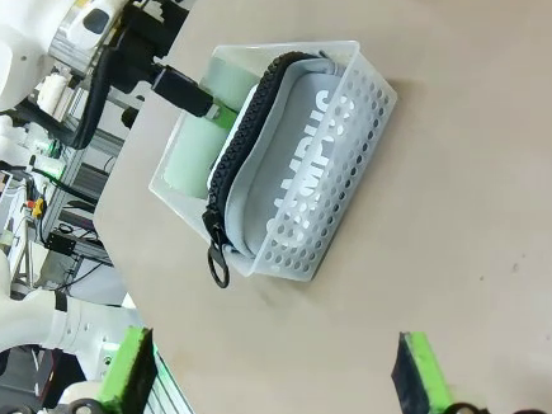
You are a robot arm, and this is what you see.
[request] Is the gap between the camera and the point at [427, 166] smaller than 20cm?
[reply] No.
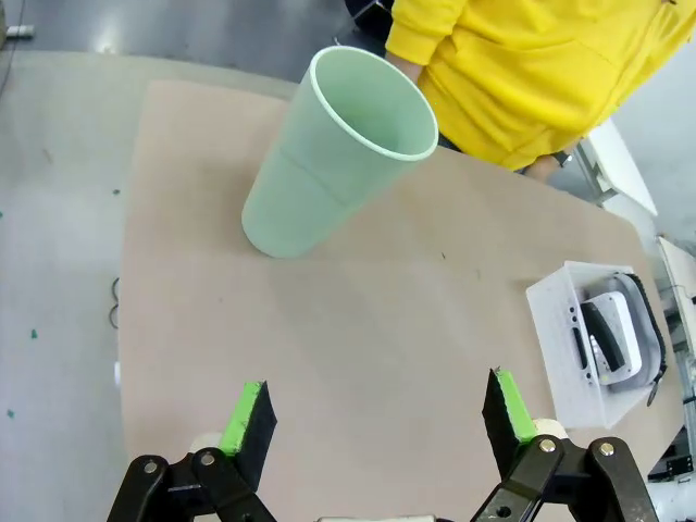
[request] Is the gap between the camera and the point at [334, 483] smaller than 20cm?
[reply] No.
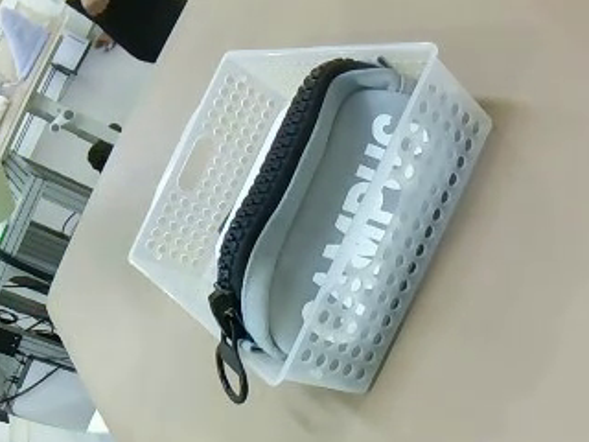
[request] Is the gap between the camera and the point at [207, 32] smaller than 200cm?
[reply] Yes.
